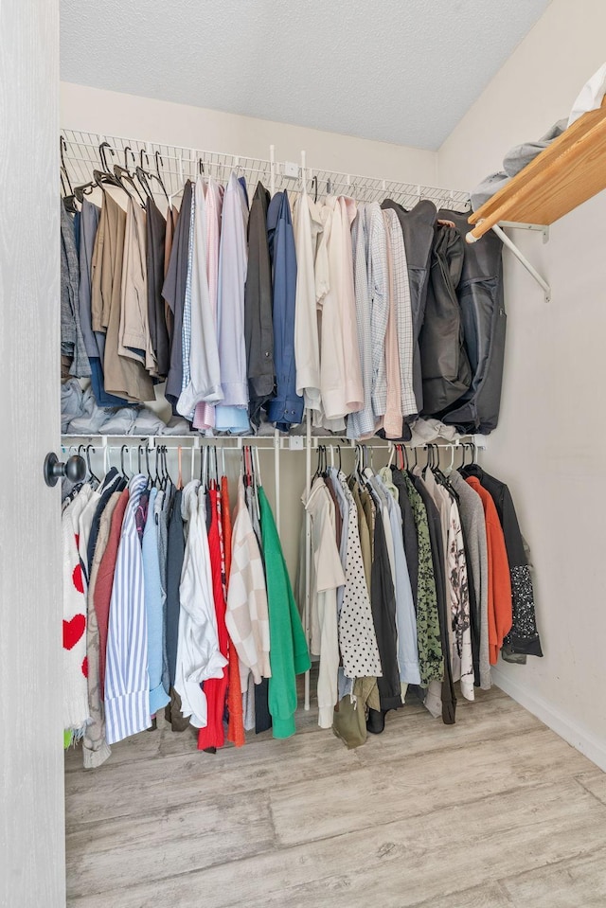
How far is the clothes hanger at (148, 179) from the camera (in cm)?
163.5
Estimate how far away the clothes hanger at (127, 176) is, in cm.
162.9
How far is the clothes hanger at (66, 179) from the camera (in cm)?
170.1
